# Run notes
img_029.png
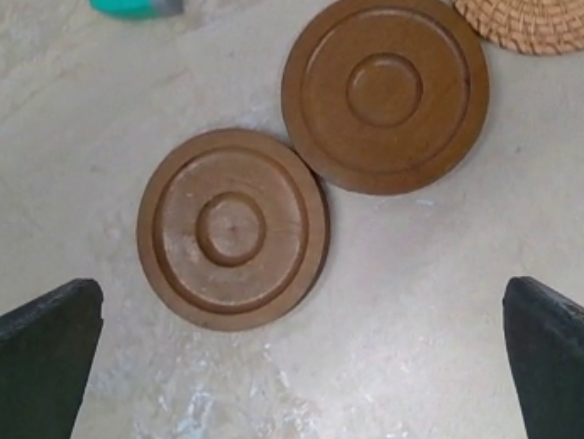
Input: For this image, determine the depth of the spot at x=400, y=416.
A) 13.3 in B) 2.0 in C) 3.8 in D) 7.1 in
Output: A
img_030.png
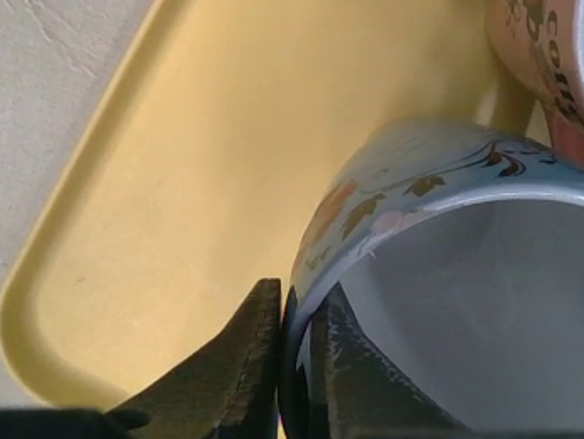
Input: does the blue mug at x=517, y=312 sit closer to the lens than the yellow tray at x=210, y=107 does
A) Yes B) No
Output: A
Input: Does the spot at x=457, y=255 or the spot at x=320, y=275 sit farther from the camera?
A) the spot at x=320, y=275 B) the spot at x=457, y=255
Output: B
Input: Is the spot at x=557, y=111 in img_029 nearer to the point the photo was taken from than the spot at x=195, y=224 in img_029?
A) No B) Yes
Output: B
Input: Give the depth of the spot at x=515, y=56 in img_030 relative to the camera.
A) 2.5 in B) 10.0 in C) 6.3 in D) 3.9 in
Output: C
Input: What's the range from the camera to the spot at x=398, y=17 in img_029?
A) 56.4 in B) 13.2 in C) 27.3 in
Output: B
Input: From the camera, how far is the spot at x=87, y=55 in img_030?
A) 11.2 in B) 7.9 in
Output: B
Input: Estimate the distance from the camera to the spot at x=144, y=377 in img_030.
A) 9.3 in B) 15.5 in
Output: A
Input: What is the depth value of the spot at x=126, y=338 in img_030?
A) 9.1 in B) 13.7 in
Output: A
